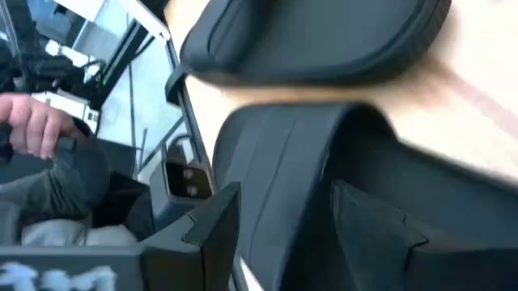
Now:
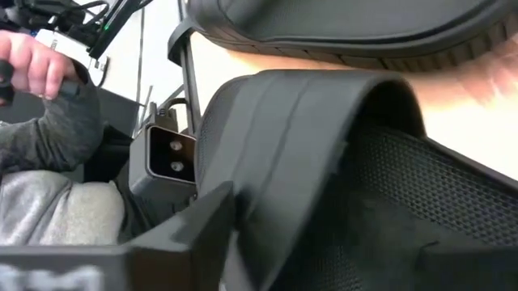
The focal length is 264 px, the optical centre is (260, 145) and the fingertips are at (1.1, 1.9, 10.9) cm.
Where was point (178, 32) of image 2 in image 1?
[173, 78]
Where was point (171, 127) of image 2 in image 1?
[181, 160]
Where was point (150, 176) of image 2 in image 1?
[171, 201]
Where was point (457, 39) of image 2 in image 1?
[395, 55]
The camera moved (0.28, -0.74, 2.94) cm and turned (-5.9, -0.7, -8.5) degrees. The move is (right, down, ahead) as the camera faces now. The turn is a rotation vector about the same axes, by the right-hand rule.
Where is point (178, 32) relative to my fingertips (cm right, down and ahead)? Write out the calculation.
Same point in image 1: (173, 78)
Lens distortion: small
Corrected for the turn = (173, 78) rotated by (5.9, 0.7, 8.5) degrees = (187, 36)
Parallax in x = 187 − 178 = 9 px, too small to triangulate
Estimated depth ≈ 29.7 cm
Right of the camera = (x − centre x) × depth / focal length = (178 − 260) × 29.7 / 264 = -9.2 cm
Down from the camera = (y − centre y) × depth / focal length = (32 − 145) × 29.7 / 264 = -12.7 cm
From the fingertips = (right, down, depth) − fingertips = (-9.2, -12.7, 29.7) − (1.1, 1.9, 10.9) = (-10.3, -14.6, 18.8) cm
Between the fingers? no
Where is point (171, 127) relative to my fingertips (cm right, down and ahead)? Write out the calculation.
Same point in image 1: (181, 160)
Lens distortion: small
Corrected for the turn = (181, 160) rotated by (5.9, 0.7, 8.5) degrees = (185, 121)
Parallax in x = 185 − 171 = 14 px
Pixels from centre = 185 − 260 = -75 px
Depth = (focal length × move right − pixels from centre × move ahead) / parallax = (264 × 0.28 − (-75) × 2.94) / 14 = (73.92 − (-220.5)) / 14 = 294.42 / 14 = 21.0 cm
Right of the camera = (x − centre x) × depth / focal length = (171 − 260) × 21.0 / 264 = -7.1 cm
Down from the camera = (y − centre y) × depth / focal length = (127 − 145) × 21.0 / 264 = -1.4 cm
From the fingertips = (right, down, depth) − fingertips = (-7.1, -1.4, 21.0) − (1.1, 1.9, 10.9) = (-8.2, -3.3, 10.1) cm
Between the fingers? no
